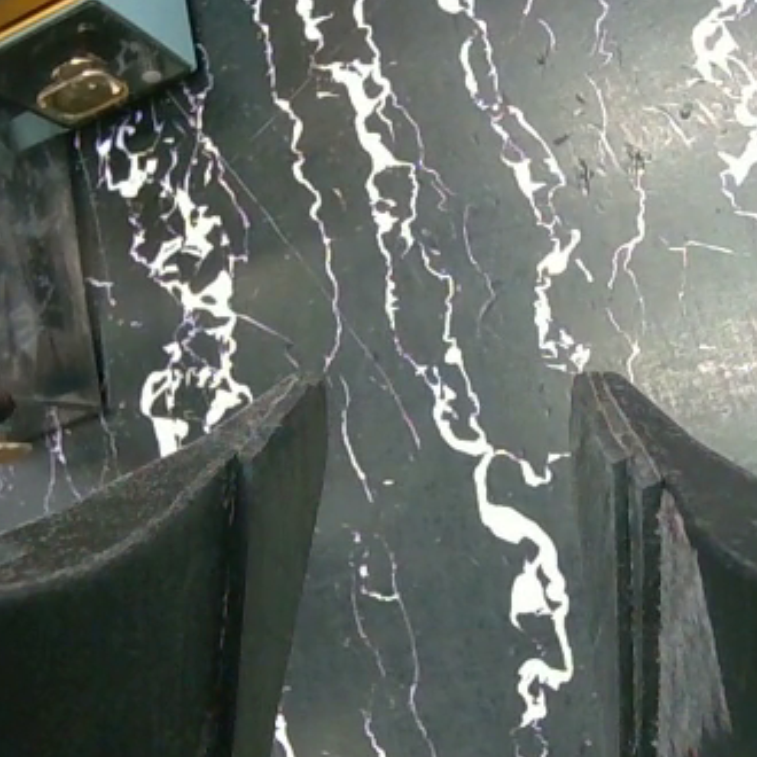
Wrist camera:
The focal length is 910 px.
Which side of the fingers is the brass knob at (x=79, y=90) on, and how far over?
Answer:
Left 18.3 centimetres
How deep is the brass knob at (x=79, y=90) relative to the fingertips, in the gripper's pointing direction?
Answer:
About 25.9 centimetres
